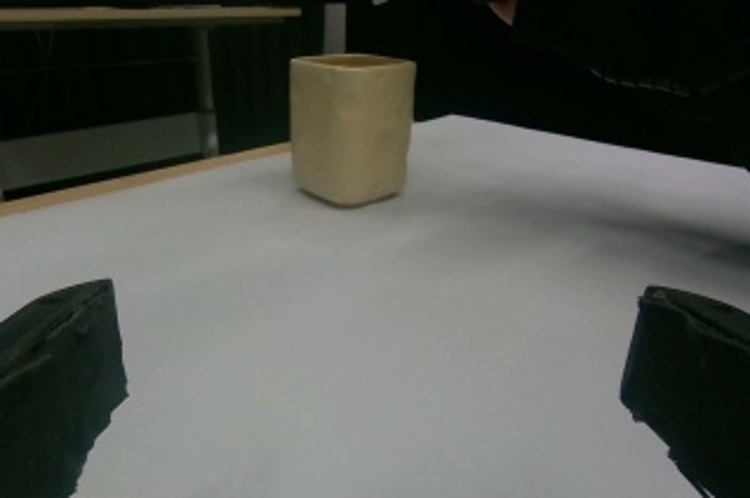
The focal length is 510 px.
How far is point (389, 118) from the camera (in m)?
0.41
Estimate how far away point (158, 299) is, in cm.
30.1
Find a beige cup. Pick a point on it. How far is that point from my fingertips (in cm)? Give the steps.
Where the fingertips would meet: at (368, 316), depth ≈ 11.4 cm
Beige cup: at (351, 128), depth ≈ 39.6 cm
Ahead = object depth − fingertip depth = 39.6 − 11.4 = 28.2 cm
Right of the fingertips ≈ 1.1 cm
Down from the fingertips ≈ -12.7 cm
Distance = √(ahead² + right² + down²) = √(28.2² + 1.1² + (-12.7)²) = 30.9 cm
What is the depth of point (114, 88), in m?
1.87
